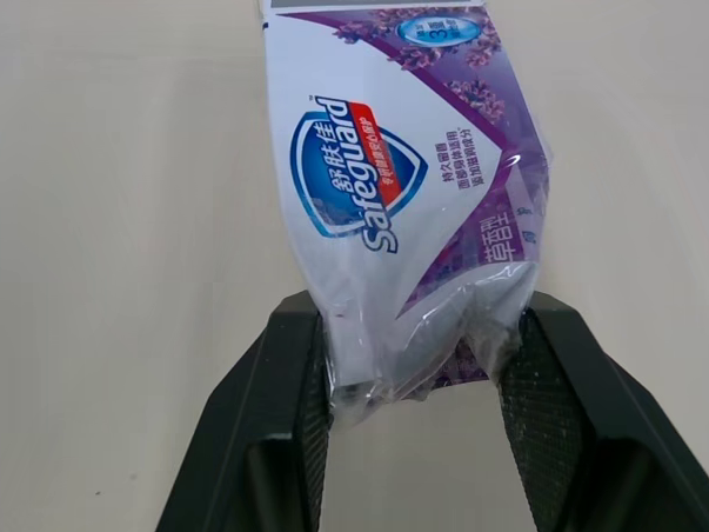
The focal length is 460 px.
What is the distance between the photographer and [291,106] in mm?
103

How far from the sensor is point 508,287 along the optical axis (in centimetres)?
7.9

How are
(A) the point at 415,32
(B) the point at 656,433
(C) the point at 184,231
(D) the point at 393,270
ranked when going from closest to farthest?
(B) the point at 656,433, (D) the point at 393,270, (A) the point at 415,32, (C) the point at 184,231

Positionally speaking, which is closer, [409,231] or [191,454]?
[191,454]

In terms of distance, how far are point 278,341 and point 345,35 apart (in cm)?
8.3

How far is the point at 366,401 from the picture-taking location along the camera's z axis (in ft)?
0.257

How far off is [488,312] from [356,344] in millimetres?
23

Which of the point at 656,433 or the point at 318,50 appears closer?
the point at 656,433

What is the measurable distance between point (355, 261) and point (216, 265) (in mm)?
85

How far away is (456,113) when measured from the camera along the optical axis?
0.339 ft

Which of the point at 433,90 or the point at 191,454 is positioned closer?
the point at 191,454

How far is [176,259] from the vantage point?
0.158m

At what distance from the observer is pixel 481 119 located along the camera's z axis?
10.3 centimetres

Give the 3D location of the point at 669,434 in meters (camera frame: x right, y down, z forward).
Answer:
(0.043, 0.023, 0.060)

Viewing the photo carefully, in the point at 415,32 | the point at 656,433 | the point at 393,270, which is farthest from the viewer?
the point at 415,32

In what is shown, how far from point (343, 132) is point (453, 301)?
45 mm

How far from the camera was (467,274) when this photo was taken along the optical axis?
0.081 meters

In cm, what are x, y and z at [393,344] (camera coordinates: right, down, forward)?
(0.6, 1.3, 7.6)

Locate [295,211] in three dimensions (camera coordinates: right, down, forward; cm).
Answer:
(-1.1, -1.1, 9.0)

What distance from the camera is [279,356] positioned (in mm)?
67

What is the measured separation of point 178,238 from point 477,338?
0.119 meters

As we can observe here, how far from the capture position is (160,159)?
0.184 m

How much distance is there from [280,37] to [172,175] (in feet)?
0.280
